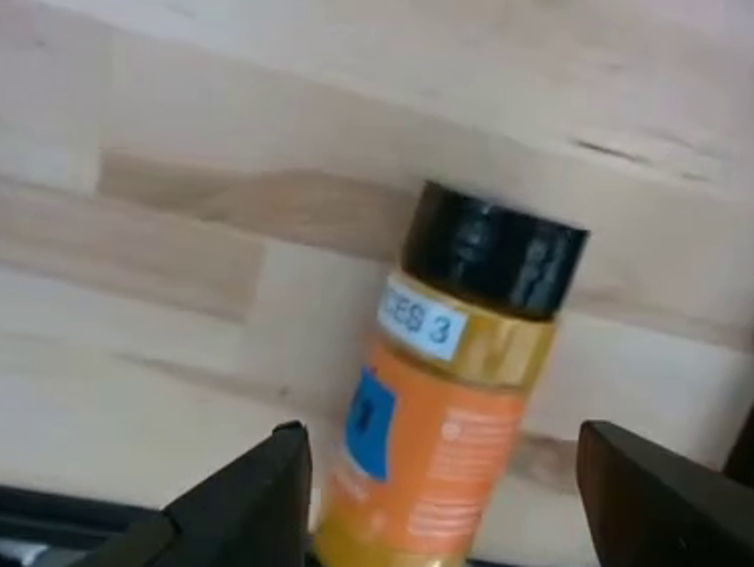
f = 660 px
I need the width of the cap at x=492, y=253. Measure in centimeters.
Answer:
2.3 cm
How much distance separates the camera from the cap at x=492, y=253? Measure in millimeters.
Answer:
155 mm
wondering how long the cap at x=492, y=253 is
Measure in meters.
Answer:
0.042 m
